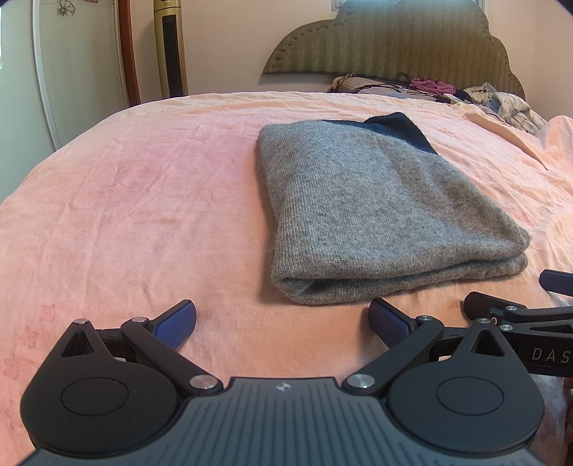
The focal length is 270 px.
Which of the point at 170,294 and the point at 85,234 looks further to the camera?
the point at 85,234

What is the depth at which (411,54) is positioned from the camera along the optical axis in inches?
44.87

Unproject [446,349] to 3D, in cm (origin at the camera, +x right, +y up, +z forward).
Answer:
(6.0, -4.0, 7.9)

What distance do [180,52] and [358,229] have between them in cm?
125.8

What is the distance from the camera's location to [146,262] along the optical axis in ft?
0.567

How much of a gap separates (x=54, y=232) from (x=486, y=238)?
0.375 meters

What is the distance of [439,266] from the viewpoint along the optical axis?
0.144 metres

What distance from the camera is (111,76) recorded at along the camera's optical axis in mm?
956

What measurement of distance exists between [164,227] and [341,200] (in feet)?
0.453

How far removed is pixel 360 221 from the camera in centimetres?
16.7

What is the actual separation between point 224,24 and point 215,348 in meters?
1.473

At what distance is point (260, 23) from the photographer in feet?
3.399

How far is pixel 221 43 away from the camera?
3.559ft

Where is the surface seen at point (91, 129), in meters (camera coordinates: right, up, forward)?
(-0.456, 0.264, 0.482)

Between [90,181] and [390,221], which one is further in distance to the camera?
[90,181]

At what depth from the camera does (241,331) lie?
139 mm

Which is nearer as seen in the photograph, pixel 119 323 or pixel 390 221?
pixel 119 323

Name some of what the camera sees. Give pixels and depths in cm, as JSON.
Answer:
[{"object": "pink bedspread", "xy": [125, 214], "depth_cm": 21.3}, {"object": "folded grey knit garment", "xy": [376, 214], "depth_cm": 17.4}]
